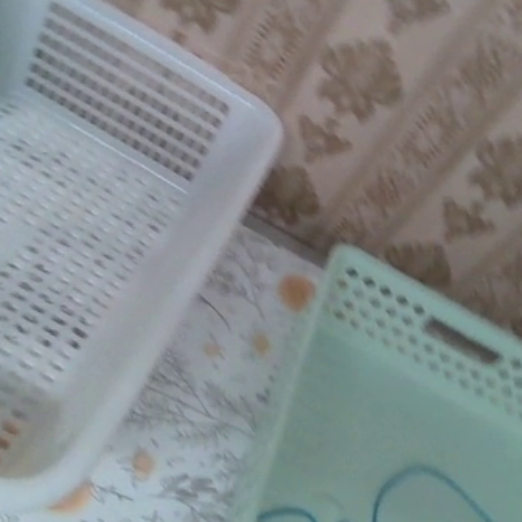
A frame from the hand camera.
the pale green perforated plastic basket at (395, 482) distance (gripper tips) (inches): 15
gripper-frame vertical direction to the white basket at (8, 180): down
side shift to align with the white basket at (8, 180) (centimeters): left 19
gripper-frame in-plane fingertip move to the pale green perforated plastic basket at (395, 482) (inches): right 4 / down 11
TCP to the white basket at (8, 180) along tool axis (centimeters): 37
